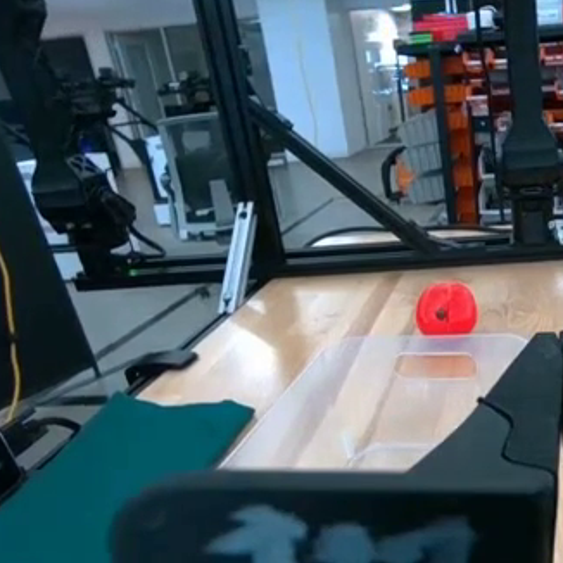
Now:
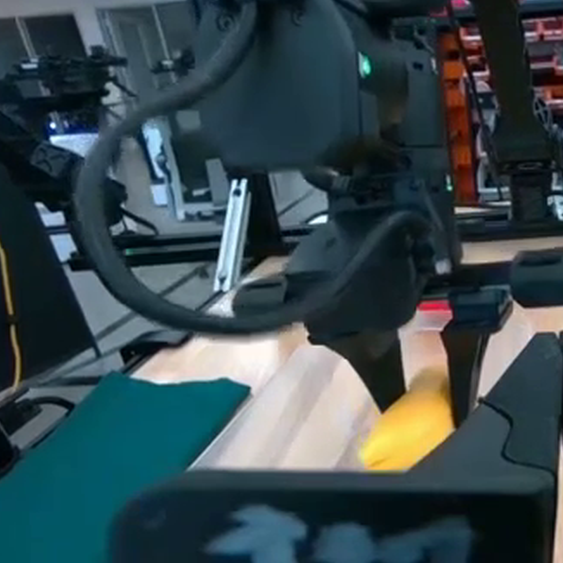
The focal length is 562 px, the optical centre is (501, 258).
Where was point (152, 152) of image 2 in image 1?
[157, 172]
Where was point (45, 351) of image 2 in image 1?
[44, 370]
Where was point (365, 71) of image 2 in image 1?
moved
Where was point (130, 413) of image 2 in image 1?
[135, 435]
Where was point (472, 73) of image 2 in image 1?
[474, 96]
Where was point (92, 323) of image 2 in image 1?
[93, 343]
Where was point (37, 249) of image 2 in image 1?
[40, 268]
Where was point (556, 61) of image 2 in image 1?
[558, 85]
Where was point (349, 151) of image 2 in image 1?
moved
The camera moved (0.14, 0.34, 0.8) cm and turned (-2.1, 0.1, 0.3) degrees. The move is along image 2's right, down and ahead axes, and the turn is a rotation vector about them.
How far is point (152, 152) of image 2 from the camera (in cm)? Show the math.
Match in image 1: (157, 172)
Lens distortion: small
With the camera's turn undone = (157, 172) rotated by (2.1, -0.1, -0.3) degrees = (153, 153)
Disparity in x = 153 - 152 = 1 px, too small to triangulate
Depth: about 338.5 cm
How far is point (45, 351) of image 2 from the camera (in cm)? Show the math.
Match in image 1: (44, 370)
Lens distortion: too large to triangulate
Depth: about 233.1 cm
